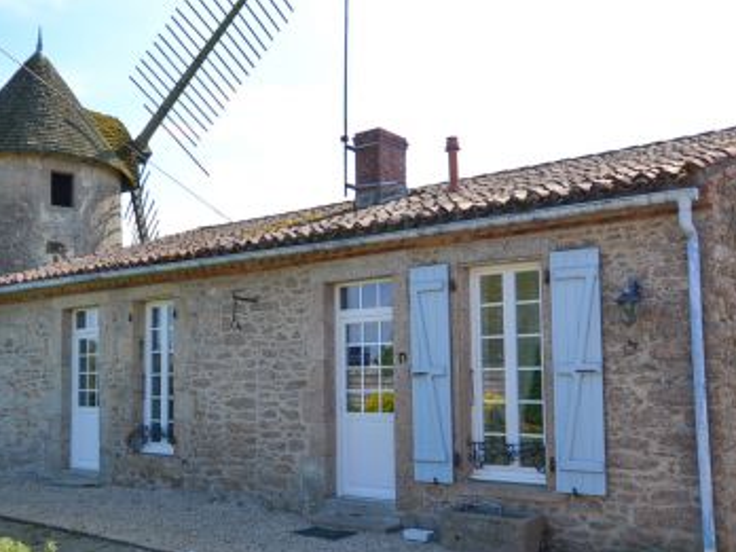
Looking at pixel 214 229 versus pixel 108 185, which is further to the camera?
pixel 108 185

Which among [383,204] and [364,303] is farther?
[383,204]

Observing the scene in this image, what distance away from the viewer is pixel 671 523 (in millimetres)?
5847

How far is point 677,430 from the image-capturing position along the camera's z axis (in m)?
5.90

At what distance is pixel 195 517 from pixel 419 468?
2599 mm

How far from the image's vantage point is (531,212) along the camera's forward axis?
6538 mm

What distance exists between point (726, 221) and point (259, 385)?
508 cm

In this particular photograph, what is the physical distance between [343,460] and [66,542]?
281cm

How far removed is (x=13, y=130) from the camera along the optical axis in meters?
17.4

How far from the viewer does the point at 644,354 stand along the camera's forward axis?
20.1 ft

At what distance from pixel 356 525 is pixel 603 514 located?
8.22 feet

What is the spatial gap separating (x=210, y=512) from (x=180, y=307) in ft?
8.51

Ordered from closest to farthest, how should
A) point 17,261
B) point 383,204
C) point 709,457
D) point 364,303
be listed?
point 709,457 < point 364,303 < point 383,204 < point 17,261

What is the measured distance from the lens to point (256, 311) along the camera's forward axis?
8871 mm

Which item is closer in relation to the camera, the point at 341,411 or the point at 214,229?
the point at 341,411

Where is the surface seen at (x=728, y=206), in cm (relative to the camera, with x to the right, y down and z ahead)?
(288, -55, 630)

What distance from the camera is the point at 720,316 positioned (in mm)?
6003

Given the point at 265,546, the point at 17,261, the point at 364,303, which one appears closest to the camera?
the point at 265,546

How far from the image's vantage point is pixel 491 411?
7067 mm

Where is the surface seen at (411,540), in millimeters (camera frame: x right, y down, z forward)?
(391, 2396, 6983)

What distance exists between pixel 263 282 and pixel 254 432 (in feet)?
5.59

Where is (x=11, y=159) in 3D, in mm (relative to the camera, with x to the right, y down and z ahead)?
(-7834, -2537, 17239)

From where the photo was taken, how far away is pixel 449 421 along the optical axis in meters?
7.07
